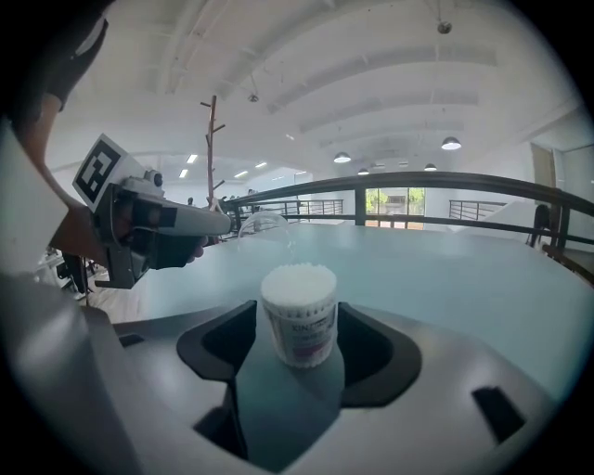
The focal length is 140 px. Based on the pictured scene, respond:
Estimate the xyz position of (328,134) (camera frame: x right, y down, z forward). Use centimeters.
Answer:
(102.3, -336.6, 405.2)

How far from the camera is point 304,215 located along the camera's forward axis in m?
1.039

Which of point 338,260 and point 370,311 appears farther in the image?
point 338,260

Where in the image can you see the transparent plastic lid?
[264, 230]

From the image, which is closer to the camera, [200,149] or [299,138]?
[200,149]

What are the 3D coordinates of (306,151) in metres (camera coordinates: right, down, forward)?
(0.335, -2.996, 4.627)

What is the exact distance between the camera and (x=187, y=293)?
20.7 cm

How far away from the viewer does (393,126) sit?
3.162 metres

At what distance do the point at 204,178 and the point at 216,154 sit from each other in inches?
93.28

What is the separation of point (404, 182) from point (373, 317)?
2.523 feet

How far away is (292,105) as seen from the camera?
9.533 feet

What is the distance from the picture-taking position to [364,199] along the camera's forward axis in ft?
2.377

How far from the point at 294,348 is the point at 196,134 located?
402.0 centimetres

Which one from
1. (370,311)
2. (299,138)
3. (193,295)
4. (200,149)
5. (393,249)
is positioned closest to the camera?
(370,311)

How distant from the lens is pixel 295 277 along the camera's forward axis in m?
0.093

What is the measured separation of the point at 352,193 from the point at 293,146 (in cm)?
319.8

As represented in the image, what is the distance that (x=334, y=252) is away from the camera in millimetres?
376

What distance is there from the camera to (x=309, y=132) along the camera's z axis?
13.263ft
